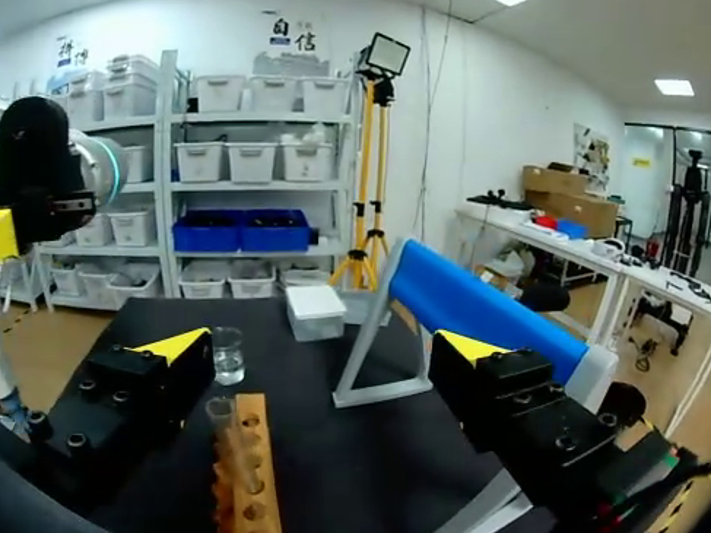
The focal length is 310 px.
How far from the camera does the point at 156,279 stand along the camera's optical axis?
5.755ft

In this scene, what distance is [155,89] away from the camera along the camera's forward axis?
1486 millimetres

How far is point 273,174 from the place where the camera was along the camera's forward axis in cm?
176.0

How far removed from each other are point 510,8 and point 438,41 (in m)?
0.822

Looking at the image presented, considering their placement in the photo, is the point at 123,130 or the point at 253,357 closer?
the point at 253,357

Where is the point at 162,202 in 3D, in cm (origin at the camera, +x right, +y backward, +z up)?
(-115.8, -156.6, 36.1)

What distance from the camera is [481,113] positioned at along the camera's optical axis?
8.456 ft

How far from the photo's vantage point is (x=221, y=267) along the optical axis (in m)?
2.053

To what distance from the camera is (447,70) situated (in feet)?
7.674

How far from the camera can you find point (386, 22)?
2017mm

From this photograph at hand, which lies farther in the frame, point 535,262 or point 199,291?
point 535,262

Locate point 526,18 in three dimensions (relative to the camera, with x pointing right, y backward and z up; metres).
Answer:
(1.726, -1.855, 2.225)

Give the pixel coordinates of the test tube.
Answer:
(219, 424)

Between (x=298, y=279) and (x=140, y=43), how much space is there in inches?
90.14

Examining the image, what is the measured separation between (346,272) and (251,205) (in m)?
0.910

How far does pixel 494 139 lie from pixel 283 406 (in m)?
3.111

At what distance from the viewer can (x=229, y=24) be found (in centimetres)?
167.4

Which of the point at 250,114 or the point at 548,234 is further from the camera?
the point at 548,234
